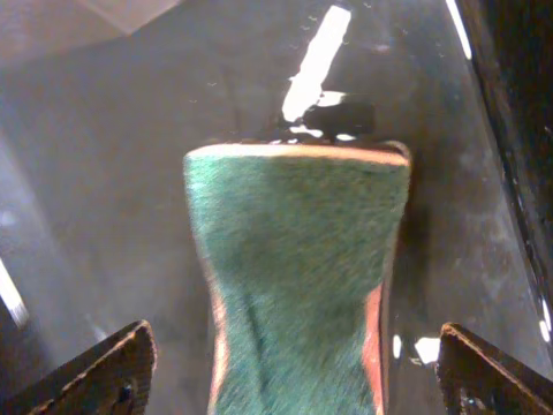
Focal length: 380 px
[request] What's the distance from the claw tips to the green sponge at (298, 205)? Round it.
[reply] 4 centimetres
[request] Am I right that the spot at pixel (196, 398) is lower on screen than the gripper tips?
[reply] yes
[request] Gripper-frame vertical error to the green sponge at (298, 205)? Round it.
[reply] 3 centimetres up
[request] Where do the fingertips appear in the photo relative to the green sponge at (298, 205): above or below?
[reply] below
